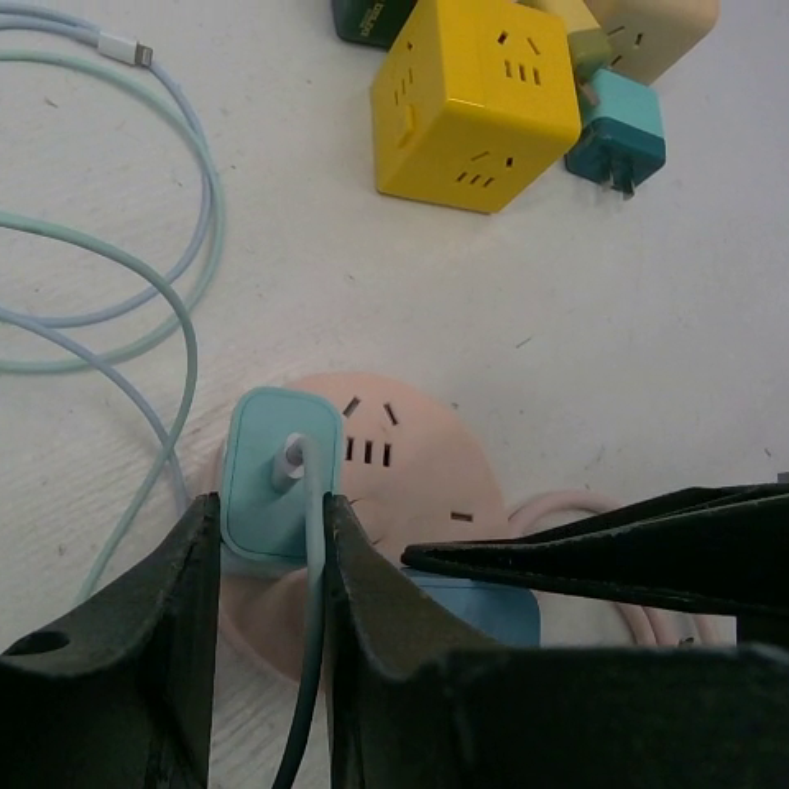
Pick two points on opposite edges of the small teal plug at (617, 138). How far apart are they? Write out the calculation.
Actual span: about 5.0 cm
Opposite edges: (600, 183), (640, 84)
Span in the image = sqrt((640 - 600)^2 + (183 - 84)^2) = 107 px
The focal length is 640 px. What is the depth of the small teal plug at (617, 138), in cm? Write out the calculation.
Distance from the camera = focal length * actual span / span in the image = 640 * 5.0 / 107 = 29.9 cm
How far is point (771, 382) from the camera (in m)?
0.322
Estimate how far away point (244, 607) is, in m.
0.185
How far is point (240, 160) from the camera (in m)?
0.255
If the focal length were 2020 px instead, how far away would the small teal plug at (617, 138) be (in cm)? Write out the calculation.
Distance from the camera = focal length * actual span / span in the image = 2020 * 5.0 / 107 = 94.4 cm
